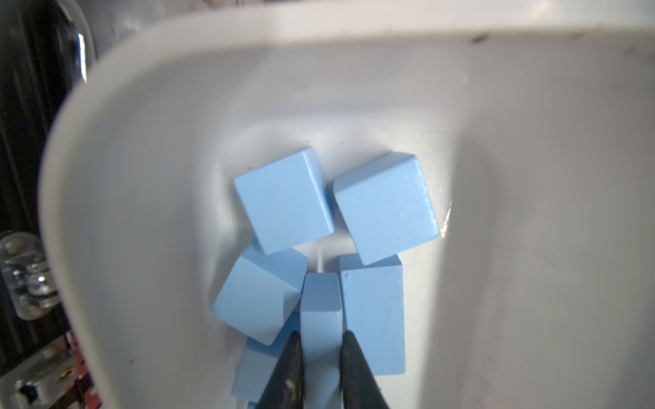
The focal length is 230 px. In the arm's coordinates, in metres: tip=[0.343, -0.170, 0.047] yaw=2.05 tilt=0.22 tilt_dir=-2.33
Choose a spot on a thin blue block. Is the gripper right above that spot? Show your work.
Thin blue block: at (320, 298)
Where the gripper would land: (324, 340)
Gap right in the picture ≈ -0.001 m
Gap up in the picture ≈ 0.022 m
Picture right, in the arm's axes = (cos(yaw), sin(yaw)) = (cos(2.05), sin(2.05)) = (-0.461, 0.887)
Picture up, in the arm's axes = (-sin(yaw), cos(yaw)) = (-0.887, -0.461)
Move = gap right × picture right + gap up × picture up = -0.001 × (-0.461, 0.887) + 0.022 × (-0.887, -0.461) = (-0.019, -0.011) m
Goal = tip + move = (0.343, -0.170) + (-0.019, -0.011) = (0.324, -0.181) m
Length of the move = √((-0.019)² + (-0.011)²) = 0.022 m
Lined up (within 0.02 m)? 0.022 ≥ 0.02, so no
